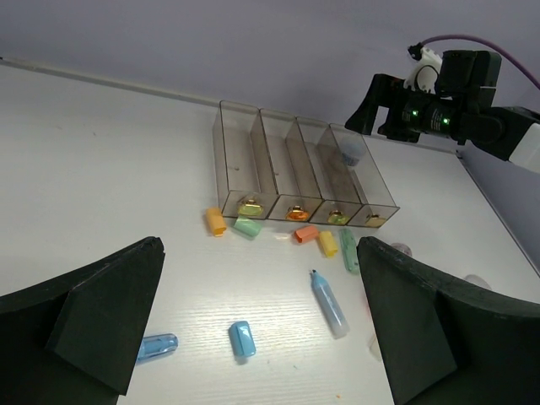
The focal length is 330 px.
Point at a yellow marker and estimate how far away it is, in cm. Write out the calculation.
Location: (216, 223)
Opposite edges: (210, 207), (221, 236)
Apparent span = sqrt((221 - 210)^2 + (236 - 207)^2) = 31 px
Real span ≈ 4.7 cm
Depth = focal length * real span / apparent span = 330 * 4.7 / 31 = 50.0 cm
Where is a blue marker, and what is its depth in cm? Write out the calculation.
Location: (331, 308)
Opposite edges: (313, 270), (343, 336)
Apparent span = sqrt((343 - 313)^2 + (336 - 270)^2) = 72 px
Real span ≈ 10.3 cm
Depth = focal length * real span / apparent span = 330 * 10.3 / 72 = 47.2 cm
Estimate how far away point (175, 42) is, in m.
0.623
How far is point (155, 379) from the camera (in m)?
0.357
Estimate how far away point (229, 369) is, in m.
0.390
